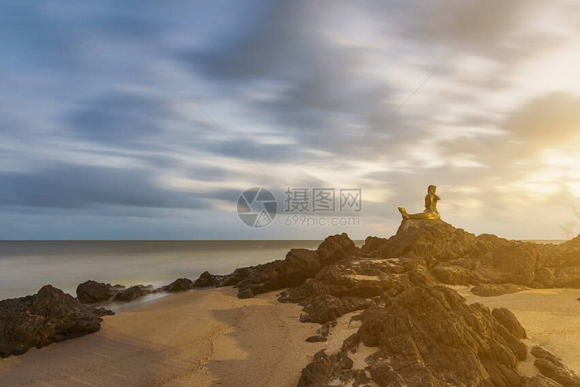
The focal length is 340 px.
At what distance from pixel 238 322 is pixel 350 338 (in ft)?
23.3

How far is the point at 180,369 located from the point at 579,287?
19640 millimetres

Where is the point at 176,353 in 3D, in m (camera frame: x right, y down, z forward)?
(-4.21, 5.99, 12.36)

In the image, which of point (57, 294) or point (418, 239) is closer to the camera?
point (57, 294)

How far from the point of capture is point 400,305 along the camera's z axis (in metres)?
10.3

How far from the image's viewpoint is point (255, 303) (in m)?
20.0

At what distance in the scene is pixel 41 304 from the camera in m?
14.5

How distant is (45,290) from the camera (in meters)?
15.0

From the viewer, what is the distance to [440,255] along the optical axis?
20.5 m

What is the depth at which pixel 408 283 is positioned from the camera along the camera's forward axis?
14875 mm

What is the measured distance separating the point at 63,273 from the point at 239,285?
37.6 m

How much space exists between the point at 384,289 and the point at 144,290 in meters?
22.4

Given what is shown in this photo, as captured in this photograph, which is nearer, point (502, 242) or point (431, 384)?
point (431, 384)

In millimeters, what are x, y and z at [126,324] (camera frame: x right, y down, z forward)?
(-7955, 6459, 16309)

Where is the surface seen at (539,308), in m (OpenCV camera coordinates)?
(10.79, 5.01, 13.97)

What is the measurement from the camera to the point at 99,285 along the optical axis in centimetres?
2629

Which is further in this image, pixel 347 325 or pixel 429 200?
pixel 429 200

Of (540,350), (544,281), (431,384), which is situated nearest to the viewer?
(431,384)

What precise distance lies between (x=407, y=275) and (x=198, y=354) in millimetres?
10445

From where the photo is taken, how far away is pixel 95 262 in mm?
65669

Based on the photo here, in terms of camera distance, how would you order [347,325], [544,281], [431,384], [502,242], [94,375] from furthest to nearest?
1. [502,242]
2. [544,281]
3. [347,325]
4. [94,375]
5. [431,384]

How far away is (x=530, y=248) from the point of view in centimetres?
1975

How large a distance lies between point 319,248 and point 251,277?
5.69m
